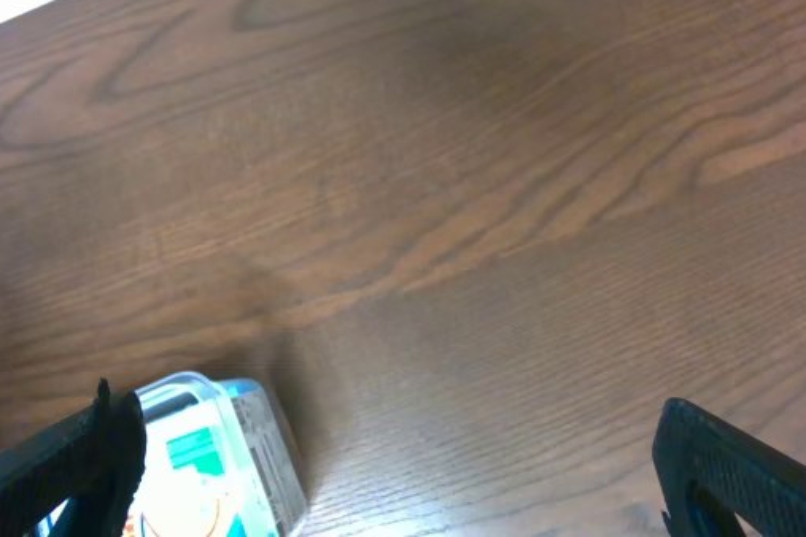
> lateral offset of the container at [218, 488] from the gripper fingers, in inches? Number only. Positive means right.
-4.6
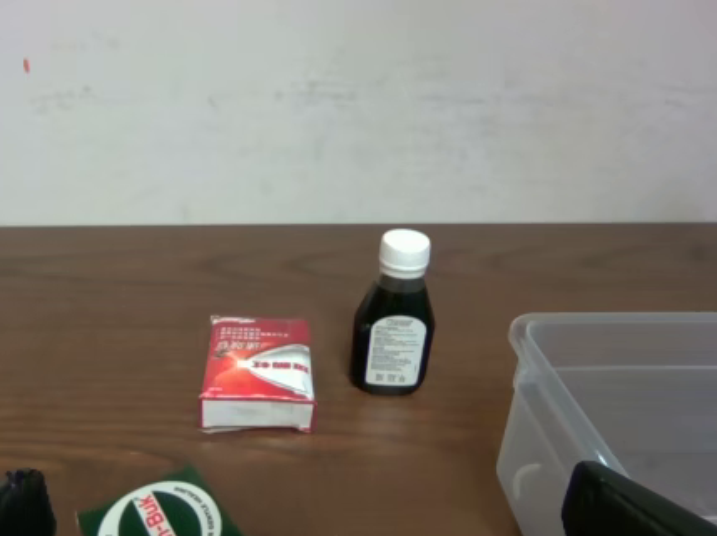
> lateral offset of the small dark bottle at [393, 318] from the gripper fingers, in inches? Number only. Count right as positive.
+2.4
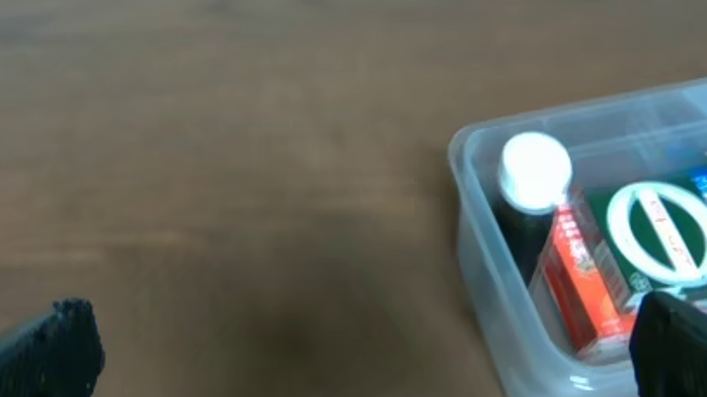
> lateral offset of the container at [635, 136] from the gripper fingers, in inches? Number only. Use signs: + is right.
+6.3
